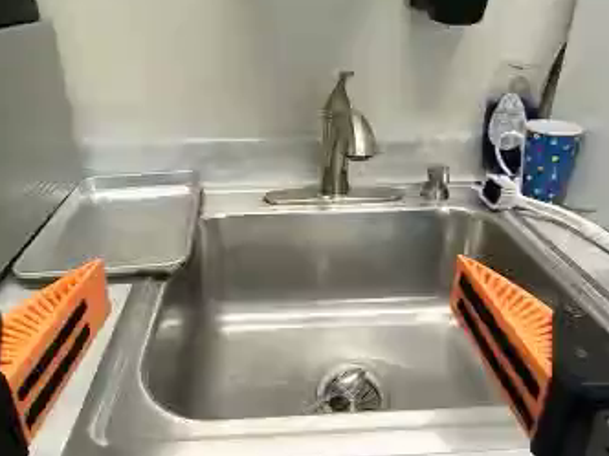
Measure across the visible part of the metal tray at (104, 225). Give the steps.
Physical span ≈ 24.7 cm
Edges: (40, 230), (197, 220)
Span in pixels = √((197 − 40)² + (230 − 220)²) = 157 px
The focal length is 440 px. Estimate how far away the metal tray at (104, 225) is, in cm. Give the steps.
Distance from the camera = focal length × physical span / span in pixels = 440 × 24.7 / 157 = 69.2 cm
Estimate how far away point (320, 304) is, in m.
0.818
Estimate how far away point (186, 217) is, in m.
0.742
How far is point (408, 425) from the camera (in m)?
0.402
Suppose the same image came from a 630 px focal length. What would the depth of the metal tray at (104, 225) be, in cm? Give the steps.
Distance from the camera = focal length × physical span / span in pixels = 630 × 24.7 / 157 = 99.1 cm
